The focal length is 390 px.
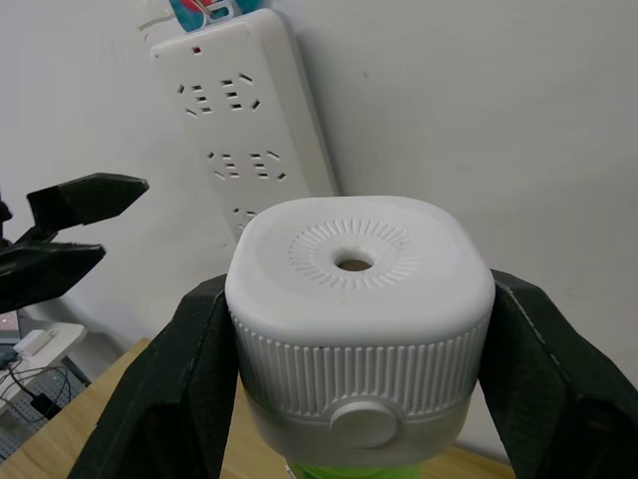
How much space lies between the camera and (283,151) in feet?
0.70

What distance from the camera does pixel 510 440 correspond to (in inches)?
2.87

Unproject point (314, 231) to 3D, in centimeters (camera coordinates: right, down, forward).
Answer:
(-0.1, -0.2, 9.8)

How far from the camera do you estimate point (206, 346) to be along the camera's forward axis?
68 millimetres

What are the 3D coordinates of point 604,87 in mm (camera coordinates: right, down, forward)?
(108, -58, 146)

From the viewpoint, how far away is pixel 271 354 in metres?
0.07

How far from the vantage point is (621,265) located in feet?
0.59

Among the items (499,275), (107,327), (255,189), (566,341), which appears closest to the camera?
(566,341)

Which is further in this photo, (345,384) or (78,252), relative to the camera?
(78,252)

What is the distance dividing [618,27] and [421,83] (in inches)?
2.93

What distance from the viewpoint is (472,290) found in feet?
0.24

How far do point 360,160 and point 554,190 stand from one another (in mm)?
100

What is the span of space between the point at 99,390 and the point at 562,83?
654mm

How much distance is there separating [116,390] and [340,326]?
0.121 feet

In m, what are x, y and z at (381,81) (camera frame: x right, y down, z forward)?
(0.031, -0.078, 0.194)

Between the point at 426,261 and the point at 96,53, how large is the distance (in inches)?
13.29

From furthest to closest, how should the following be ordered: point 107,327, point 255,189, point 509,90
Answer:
point 107,327
point 255,189
point 509,90

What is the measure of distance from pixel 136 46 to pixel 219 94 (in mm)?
113

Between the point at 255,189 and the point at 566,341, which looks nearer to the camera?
the point at 566,341

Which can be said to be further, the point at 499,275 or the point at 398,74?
the point at 398,74

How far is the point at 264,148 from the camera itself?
0.724ft

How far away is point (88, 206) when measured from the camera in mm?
252

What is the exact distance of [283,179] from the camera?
0.23 meters
